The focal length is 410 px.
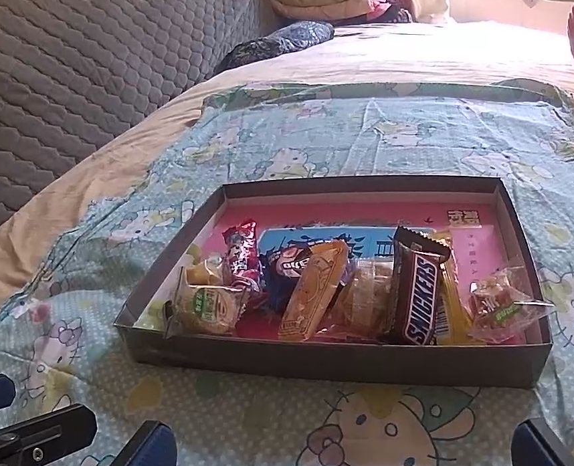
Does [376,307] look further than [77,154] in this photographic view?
No

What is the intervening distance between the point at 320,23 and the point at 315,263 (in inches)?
57.84

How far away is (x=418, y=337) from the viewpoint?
227 mm

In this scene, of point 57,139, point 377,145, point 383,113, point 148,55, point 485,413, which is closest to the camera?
point 485,413

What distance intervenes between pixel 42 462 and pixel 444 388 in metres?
0.22

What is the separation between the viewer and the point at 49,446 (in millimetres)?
123

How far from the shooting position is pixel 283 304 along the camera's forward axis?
29.8 centimetres

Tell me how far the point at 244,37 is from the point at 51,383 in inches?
58.37

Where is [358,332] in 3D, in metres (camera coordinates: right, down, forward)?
(0.045, 0.062, 0.249)

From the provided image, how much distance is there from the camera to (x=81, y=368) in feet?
0.94

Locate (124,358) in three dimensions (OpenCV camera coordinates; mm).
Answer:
(-132, 93, 299)

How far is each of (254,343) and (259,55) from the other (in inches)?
47.74

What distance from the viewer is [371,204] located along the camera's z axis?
1.376 ft

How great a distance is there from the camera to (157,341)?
0.28m

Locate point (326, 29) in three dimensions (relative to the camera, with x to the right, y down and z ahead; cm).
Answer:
(12.3, -79.4, 145.2)

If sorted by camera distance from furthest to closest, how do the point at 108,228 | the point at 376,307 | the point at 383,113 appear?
the point at 383,113 → the point at 108,228 → the point at 376,307

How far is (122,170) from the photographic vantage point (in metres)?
0.65

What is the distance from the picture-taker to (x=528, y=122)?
56.1cm

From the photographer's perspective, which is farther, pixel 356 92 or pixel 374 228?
pixel 356 92

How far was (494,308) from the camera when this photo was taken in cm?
22.2

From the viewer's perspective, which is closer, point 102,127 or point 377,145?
point 377,145

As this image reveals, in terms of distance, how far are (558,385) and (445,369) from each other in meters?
0.08

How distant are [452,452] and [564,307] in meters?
0.15
